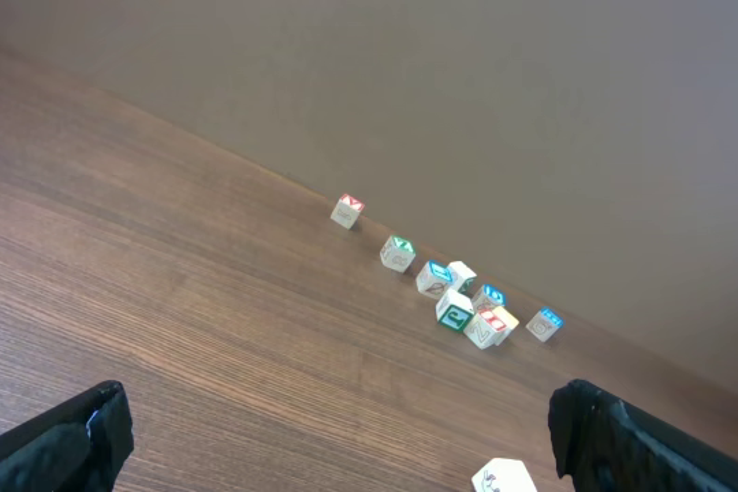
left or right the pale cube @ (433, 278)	right
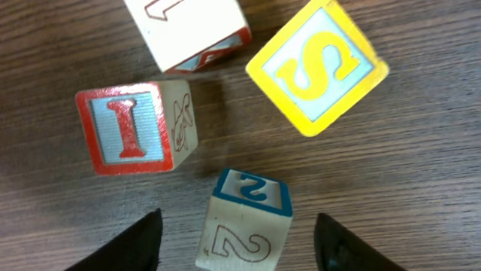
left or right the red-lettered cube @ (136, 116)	left
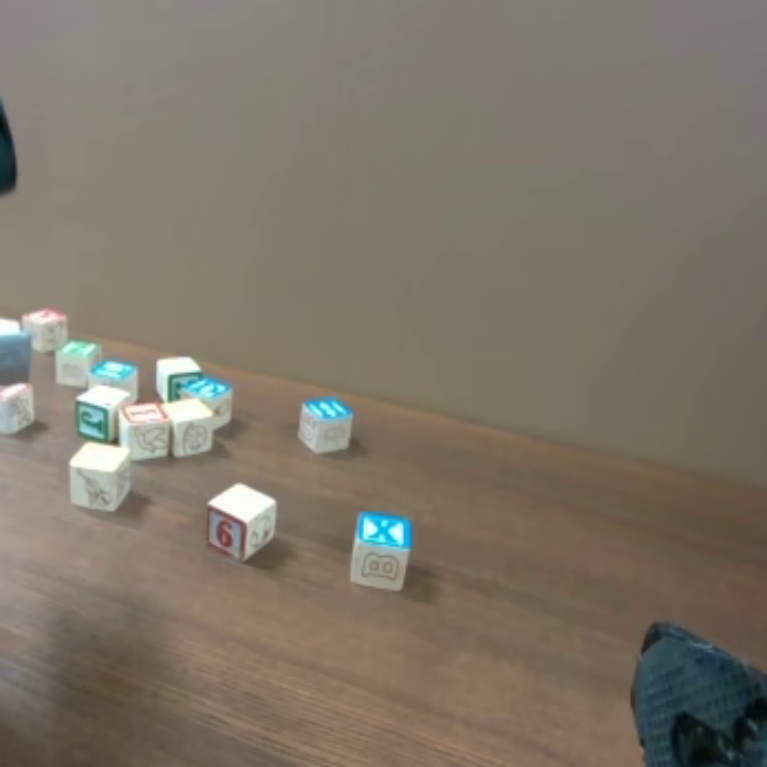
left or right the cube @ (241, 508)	left
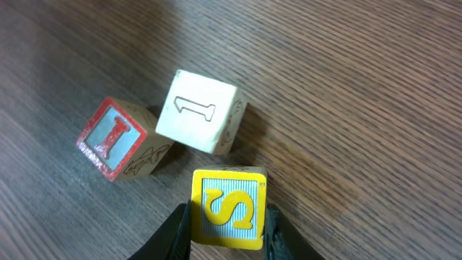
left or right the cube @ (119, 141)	left
